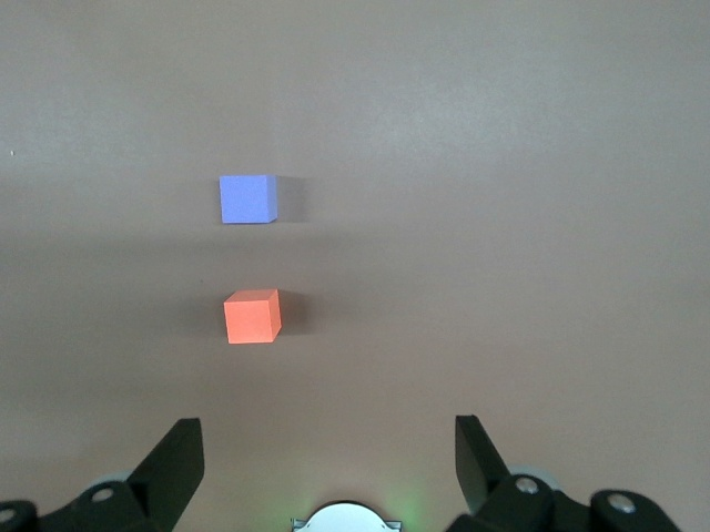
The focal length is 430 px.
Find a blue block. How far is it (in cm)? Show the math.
Location: (250, 202)
Edges: (221, 199), (276, 199)
Span in pixels = 276 - 221 = 55 px
Physical span: about 7.0 cm
Distance = focal length * physical span / span in pixels = 430 * 7.0 / 55 = 54.7 cm
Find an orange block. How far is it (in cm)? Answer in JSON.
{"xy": [252, 313], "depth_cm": 58.2}
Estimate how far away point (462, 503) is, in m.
0.711
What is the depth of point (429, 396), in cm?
66.9
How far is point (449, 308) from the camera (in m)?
0.636
